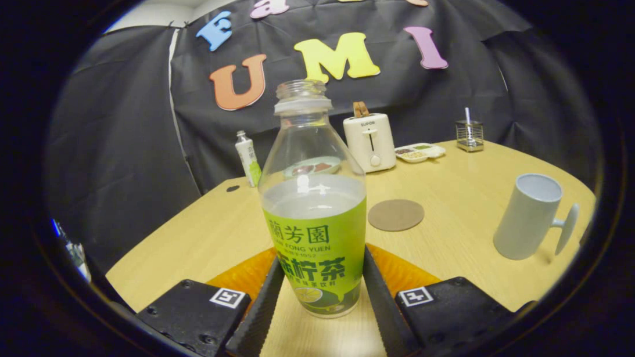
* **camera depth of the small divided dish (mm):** 513
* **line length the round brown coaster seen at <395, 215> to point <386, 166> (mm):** 219
